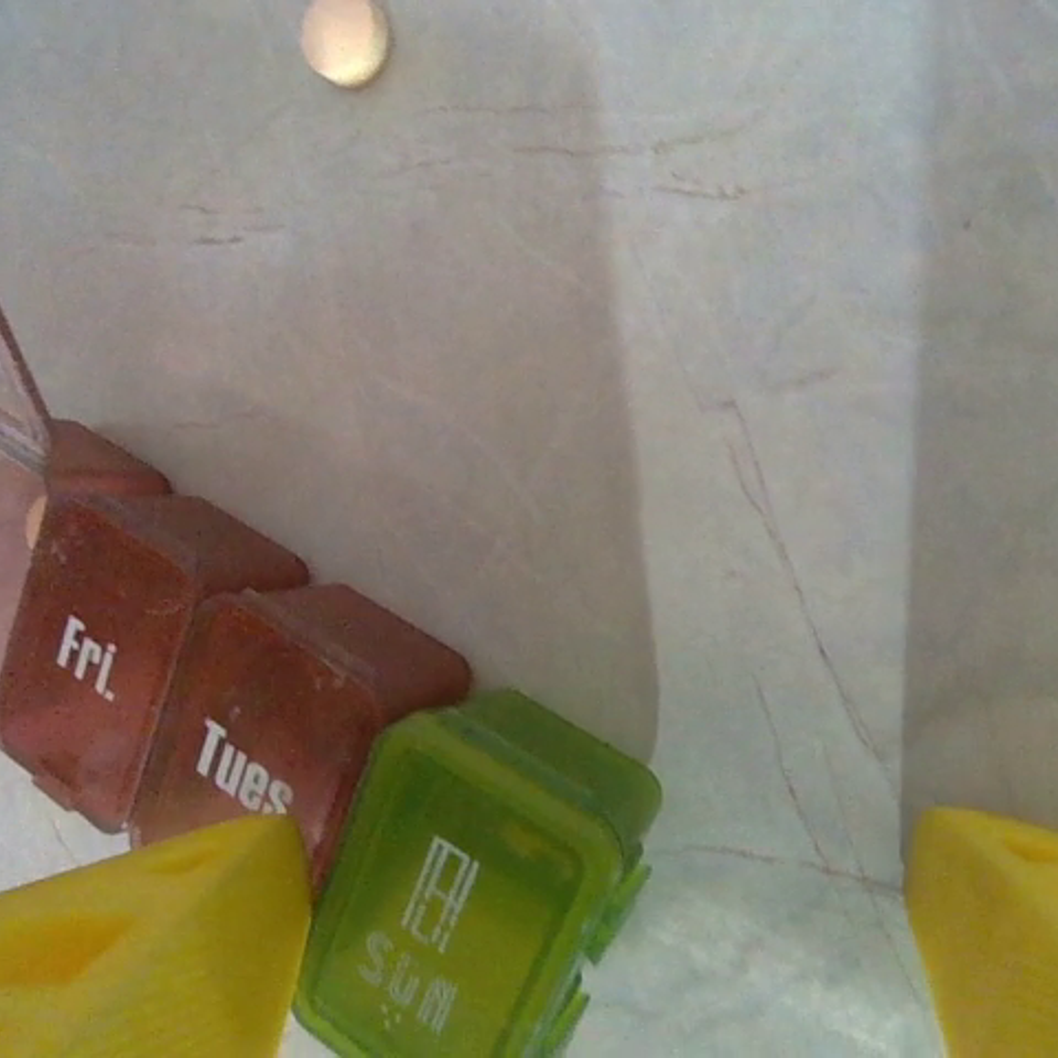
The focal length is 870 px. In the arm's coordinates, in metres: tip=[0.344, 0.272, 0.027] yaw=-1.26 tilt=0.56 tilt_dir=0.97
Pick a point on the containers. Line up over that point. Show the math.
Containers: at (270, 728)
Where the gripper would land: (603, 858)
Gap right in the image ≈ -0.036 m
Gap up in the image ≈ 0.014 m
Image right, in the arm's axes = (cos(yaw), sin(yaw)) = (cos(-1.26), sin(-1.26)) = (0.306, -0.952)
Image up, in the arm's axes = (-sin(yaw), cos(yaw)) = (0.952, 0.306)
Move = gap right · image right + gap up · image up = -0.036 · (0.306, -0.952) + 0.014 · (0.952, 0.306) = (0.002, 0.039) m
Goal = tip + move = (0.344, 0.272) + (0.002, 0.039) = (0.346, 0.311) m
Length of the move = √(0.002² + 0.039²) = 0.039 m
Lined up to begin with (within 0.02 m)? 0.039 ≥ 0.02, so no
